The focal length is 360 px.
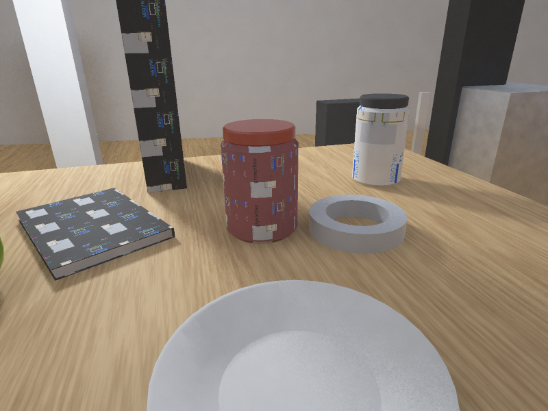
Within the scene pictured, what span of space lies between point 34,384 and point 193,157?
22.17 inches

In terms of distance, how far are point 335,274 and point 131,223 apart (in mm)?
254

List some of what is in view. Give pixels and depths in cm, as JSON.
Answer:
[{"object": "book", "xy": [90, 230], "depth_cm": 42.5}, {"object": "jar", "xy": [380, 139], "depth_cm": 54.6}]

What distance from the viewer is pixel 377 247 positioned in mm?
392

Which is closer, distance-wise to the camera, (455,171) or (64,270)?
(64,270)

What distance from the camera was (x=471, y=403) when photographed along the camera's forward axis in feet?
0.739

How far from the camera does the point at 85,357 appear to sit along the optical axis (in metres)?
0.264

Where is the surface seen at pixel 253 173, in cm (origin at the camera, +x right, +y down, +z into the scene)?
(-2.2, -3.3, 37.7)

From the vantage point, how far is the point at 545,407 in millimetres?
223

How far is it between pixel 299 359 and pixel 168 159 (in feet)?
1.318

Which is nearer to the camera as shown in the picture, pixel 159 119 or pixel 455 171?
pixel 159 119

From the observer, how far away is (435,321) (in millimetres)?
294

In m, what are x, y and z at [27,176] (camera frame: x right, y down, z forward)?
(-0.453, -0.054, 0.661)

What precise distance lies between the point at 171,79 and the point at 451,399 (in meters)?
0.499

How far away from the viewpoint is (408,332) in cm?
25.3

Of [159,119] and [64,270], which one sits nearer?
[64,270]

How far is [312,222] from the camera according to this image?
42.6 centimetres

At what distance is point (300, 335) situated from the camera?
0.276 m
